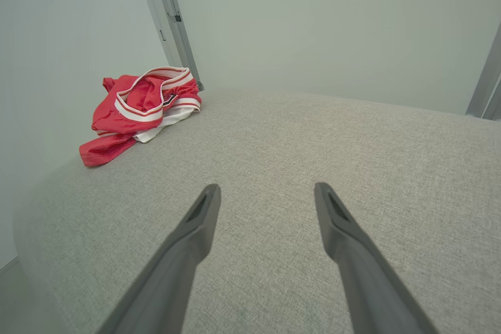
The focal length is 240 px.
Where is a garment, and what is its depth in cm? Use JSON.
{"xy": [153, 99], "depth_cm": 39.4}
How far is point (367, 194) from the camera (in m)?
0.23
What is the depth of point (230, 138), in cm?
35.1
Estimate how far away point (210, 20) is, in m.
0.84
